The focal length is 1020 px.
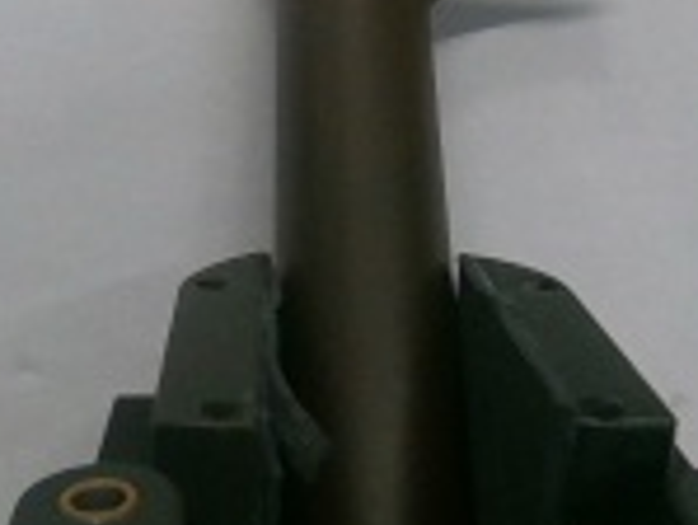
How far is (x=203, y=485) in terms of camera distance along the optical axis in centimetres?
7.4

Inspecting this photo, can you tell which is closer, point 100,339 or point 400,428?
point 400,428

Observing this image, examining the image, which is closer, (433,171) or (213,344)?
(213,344)

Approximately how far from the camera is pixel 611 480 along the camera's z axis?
2.92 inches

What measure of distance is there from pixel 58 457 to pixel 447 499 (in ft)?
0.141

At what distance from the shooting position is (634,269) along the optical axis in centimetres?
12.7

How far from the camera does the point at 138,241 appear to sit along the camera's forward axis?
4.70 inches

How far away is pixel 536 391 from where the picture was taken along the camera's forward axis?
79 mm

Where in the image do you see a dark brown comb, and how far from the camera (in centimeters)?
[372, 124], 10.5 centimeters

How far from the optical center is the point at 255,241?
120 mm

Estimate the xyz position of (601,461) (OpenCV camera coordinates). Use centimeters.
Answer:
(1.8, 1.4, 7.4)

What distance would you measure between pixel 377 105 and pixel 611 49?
0.173ft

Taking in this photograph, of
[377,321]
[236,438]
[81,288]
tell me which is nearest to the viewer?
[236,438]

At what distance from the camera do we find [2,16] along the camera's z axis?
0.134 m

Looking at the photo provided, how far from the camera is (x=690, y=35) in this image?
148 millimetres

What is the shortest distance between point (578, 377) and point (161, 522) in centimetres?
3.3

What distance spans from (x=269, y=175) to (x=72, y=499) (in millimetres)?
64

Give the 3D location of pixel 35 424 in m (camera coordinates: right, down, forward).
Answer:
(-0.034, 0.017, 0.106)
